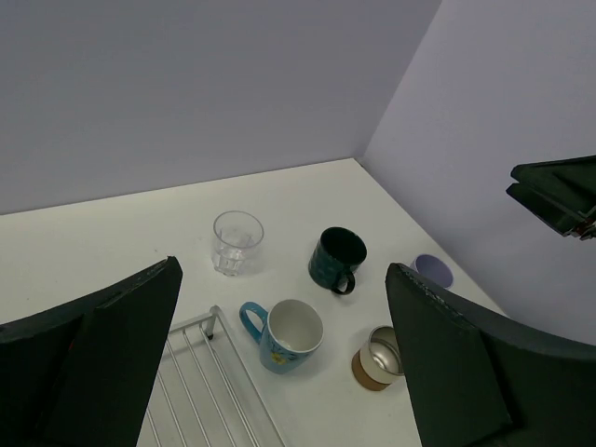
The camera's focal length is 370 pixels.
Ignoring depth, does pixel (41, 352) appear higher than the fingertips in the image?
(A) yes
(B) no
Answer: B
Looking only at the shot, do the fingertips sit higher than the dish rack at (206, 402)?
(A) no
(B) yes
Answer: B
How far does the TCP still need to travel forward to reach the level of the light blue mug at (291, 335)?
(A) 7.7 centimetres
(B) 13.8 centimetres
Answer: B
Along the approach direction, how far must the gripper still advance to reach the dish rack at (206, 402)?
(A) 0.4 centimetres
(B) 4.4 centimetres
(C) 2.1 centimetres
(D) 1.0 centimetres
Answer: B
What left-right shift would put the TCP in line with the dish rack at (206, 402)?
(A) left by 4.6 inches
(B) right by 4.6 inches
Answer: A
